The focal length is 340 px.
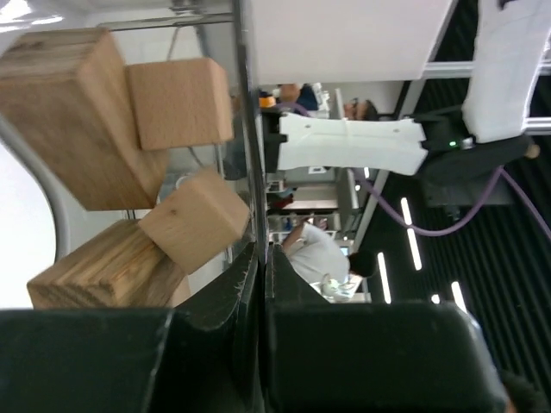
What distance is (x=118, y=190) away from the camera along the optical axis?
14.5 centimetres

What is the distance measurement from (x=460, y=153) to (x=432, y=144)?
0.036 meters

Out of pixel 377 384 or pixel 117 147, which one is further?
pixel 117 147

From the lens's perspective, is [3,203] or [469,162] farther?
[469,162]

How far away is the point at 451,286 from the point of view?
3062 millimetres

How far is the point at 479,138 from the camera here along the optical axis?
418 mm

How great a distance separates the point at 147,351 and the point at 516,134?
499mm

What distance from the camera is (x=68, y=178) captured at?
14.1cm

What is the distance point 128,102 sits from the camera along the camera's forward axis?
0.132 meters

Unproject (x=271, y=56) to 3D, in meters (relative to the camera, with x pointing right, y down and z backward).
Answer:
(-0.010, -0.348, -0.781)

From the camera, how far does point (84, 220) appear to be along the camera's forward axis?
24.2 cm

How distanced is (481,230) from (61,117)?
323.7 centimetres

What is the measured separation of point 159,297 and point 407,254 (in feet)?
12.826

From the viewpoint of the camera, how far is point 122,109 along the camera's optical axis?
130 mm

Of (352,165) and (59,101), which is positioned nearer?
(59,101)

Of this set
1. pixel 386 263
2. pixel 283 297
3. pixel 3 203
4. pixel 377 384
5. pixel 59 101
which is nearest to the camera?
pixel 377 384

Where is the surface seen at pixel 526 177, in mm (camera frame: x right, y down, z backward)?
(1766, -206, -2334)

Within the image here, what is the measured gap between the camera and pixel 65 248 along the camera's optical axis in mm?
247

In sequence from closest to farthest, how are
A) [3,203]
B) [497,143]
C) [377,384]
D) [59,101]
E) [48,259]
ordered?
1. [377,384]
2. [59,101]
3. [3,203]
4. [48,259]
5. [497,143]

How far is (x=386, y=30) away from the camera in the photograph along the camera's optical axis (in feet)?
2.358

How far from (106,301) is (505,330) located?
3.104 metres

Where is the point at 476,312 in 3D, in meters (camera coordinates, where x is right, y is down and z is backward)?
(1.672, 0.883, -2.765)

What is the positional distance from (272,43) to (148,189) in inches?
27.62
